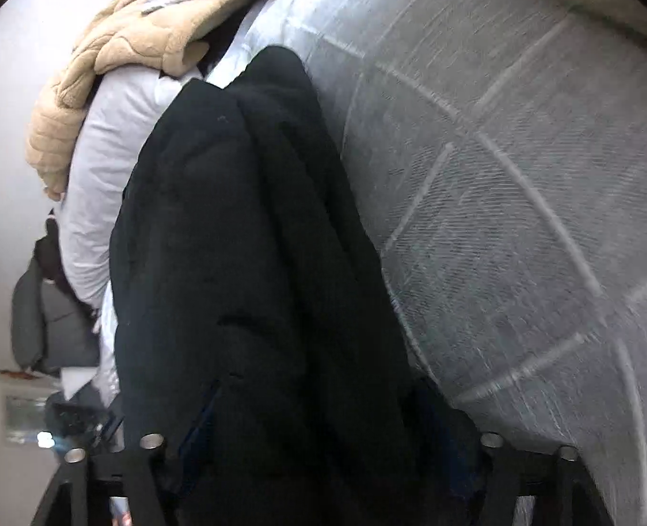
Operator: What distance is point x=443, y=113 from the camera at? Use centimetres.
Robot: I'd say 9.3 centimetres.
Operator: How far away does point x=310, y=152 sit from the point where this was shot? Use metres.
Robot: 0.141 metres.
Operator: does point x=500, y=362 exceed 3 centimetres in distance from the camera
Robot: Yes
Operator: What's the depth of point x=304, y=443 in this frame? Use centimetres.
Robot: That's 8.7 centimetres.
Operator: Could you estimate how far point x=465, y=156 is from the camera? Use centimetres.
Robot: Roughly 8.7 centimetres from the viewpoint.
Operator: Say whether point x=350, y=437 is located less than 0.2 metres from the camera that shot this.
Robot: Yes
